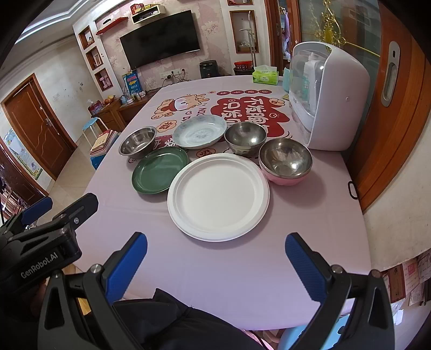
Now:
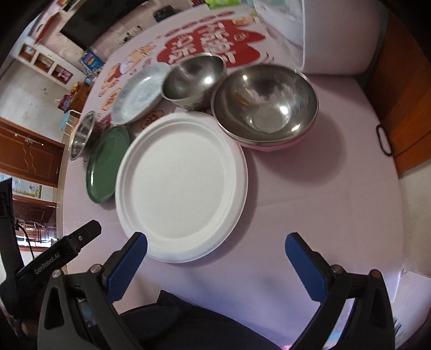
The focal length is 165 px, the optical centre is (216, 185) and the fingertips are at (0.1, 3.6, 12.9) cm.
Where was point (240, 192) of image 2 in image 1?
[264, 207]
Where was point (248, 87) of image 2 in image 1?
[278, 149]
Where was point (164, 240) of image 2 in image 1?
[205, 227]
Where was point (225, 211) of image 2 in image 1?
[253, 214]
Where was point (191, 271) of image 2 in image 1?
[219, 251]
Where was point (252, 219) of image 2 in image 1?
[267, 222]
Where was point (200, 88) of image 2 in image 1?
[248, 143]
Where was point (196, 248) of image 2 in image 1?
[228, 233]
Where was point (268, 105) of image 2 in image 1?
[286, 162]
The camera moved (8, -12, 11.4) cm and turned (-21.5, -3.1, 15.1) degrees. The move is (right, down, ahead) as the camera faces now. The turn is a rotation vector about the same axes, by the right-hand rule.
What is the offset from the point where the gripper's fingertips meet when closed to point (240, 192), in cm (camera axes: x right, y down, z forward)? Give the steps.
In image 1: (264, 207)
Lens distortion: small
With the camera's turn undone = (264, 207) rotated by (21.5, 3.1, -15.1) degrees = (272, 129)
Disparity in y = 129 - 192 = -63 px
Pixels from centre = 129 - 185 = -56 px
Depth = (focal length × move down - pixels from centre × move ahead) / disparity = (165 × (-12) - (-56) × 11.4) / (-63) = (-1980 - (-638.4)) / (-63) = -1341.6 / (-63) = 21.3 cm
Right of the camera = (x - centre x) × depth / focal length = (240 - 216) × 21.3 / 165 = 3.1 cm
Down from the camera = (y - centre y) × depth / focal length = (192 - 185) × 21.3 / 165 = 0.9 cm
From the fingertips = (right, down, depth) - fingertips = (3.1, 0.9, 21.3) - (0.1, 3.6, 12.9) = (3.0, -2.7, 8.4) cm
If I closed now, would that point be between the fingertips? no
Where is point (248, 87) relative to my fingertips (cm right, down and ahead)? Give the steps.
In image 1: (278, 149)
Lens distortion: too large to triangulate
Depth by eye ≈ 18.5 cm
Right of the camera ≈ 4.2 cm
Down from the camera ≈ -12.8 cm
From the fingertips = (right, down, depth) - fingertips = (4.2, -12.8, 18.5) - (0.1, 3.6, 12.9) = (4.1, -16.4, 5.6) cm
If I closed now, would that point be between the fingertips? no
